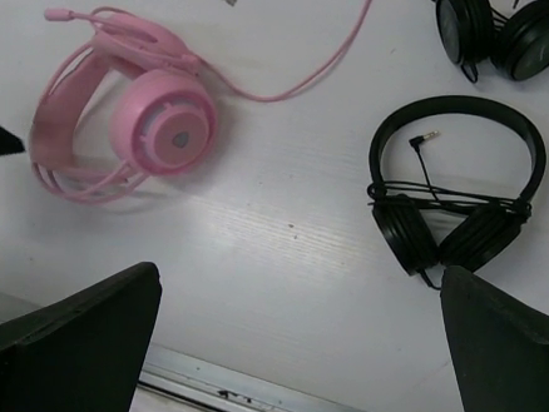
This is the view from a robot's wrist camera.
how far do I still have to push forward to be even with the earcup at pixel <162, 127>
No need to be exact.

10 inches

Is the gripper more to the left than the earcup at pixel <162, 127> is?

No

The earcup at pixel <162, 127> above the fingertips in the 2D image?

Yes

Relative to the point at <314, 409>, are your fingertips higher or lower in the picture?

Higher

